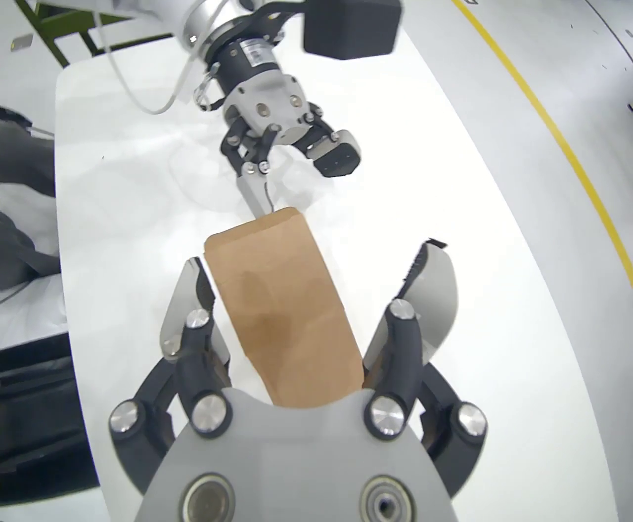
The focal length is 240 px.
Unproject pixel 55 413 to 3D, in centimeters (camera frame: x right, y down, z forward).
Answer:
(-52.3, 34.3, 47.0)

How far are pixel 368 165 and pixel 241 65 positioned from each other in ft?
0.68

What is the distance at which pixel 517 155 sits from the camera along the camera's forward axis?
3.959 feet

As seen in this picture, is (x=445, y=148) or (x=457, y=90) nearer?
(x=445, y=148)

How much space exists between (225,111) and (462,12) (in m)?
2.41

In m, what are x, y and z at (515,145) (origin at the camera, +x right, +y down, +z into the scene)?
(1.205, -0.611, 1.223)

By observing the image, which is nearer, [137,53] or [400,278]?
[400,278]

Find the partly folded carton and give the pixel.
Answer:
[281,307]

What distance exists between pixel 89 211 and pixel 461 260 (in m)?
0.49

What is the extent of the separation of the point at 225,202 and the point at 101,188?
0.16m

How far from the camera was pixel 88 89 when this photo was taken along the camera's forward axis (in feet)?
1.11

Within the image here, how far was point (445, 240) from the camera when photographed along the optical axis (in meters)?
0.31

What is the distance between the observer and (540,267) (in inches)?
41.22

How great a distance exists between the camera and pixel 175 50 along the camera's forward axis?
0.36 metres

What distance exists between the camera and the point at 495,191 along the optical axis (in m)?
0.33

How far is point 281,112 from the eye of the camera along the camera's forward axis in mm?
203

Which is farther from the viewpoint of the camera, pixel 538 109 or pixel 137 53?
pixel 538 109

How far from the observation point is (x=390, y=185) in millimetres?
326
